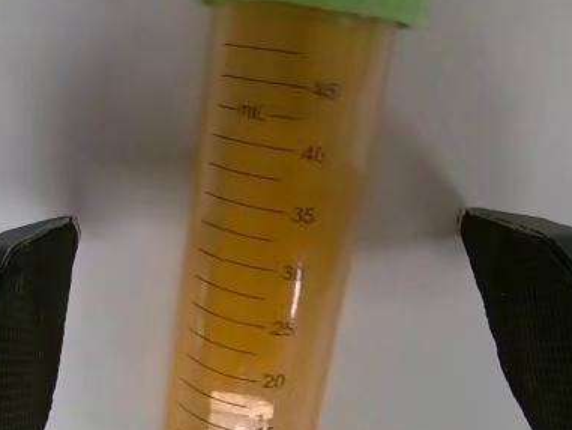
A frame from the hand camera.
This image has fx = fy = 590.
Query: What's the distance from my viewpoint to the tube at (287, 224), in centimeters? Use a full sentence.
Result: Along the camera's viewing axis, the tube at (287, 224) is 9.7 cm out.
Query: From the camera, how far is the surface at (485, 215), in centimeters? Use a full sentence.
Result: The surface at (485, 215) has a depth from the camera of 9.7 cm.
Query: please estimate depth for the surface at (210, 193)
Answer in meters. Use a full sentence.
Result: The z-distance from the camera to the surface at (210, 193) is 0.101 m.
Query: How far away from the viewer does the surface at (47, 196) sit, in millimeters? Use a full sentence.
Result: The range from the camera to the surface at (47, 196) is 117 mm.
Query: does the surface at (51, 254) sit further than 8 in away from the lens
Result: No
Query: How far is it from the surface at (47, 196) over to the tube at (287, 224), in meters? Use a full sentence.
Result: A straight line from the surface at (47, 196) to the tube at (287, 224) would be 0.053 m long.
